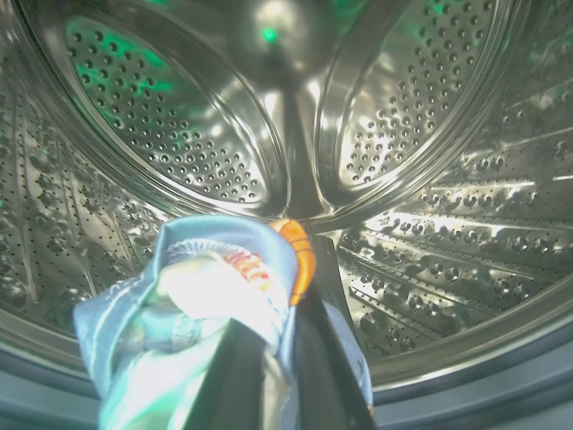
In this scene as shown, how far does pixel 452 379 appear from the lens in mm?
156

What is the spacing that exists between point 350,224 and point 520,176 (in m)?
0.192

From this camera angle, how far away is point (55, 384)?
12.6 centimetres

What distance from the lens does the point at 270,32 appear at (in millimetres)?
282

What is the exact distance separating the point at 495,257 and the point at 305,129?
23.4 centimetres

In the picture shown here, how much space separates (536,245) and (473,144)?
0.443 ft

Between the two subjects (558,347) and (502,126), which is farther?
(502,126)

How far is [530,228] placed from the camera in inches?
10.14

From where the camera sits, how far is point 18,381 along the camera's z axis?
0.115 meters

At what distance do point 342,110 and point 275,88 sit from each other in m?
0.082

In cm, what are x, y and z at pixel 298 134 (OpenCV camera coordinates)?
(1.4, -9.1, 34.1)

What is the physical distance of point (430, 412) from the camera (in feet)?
0.492

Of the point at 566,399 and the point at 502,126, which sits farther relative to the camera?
the point at 502,126

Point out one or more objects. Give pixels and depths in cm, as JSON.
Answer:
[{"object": "steel drum", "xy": [443, 178], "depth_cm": 34.8}, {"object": "grey gasket", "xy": [503, 381], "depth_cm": 14.2}]

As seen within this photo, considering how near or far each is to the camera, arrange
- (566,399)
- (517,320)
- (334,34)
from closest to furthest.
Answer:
1. (566,399)
2. (517,320)
3. (334,34)

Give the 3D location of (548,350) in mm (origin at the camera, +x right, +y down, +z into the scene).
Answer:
(131, 67, 136)

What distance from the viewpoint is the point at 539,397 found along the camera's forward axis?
0.127 meters

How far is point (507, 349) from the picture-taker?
0.149 metres
